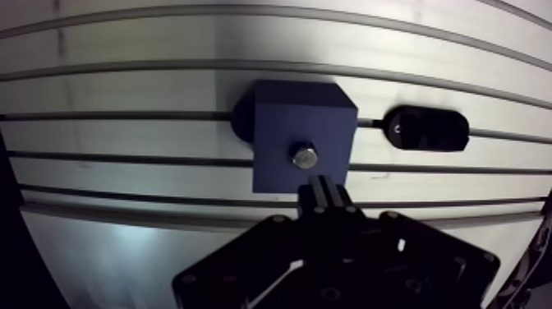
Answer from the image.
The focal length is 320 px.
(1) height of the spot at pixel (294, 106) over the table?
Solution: Its height is 69 mm.
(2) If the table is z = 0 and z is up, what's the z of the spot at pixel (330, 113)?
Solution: Its height is 69 mm.
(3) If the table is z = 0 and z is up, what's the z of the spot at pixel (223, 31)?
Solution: Its height is 0 mm.
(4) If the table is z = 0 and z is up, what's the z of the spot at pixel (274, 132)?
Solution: It's 70 mm up.
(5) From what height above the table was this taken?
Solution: The camera is at 277 mm.
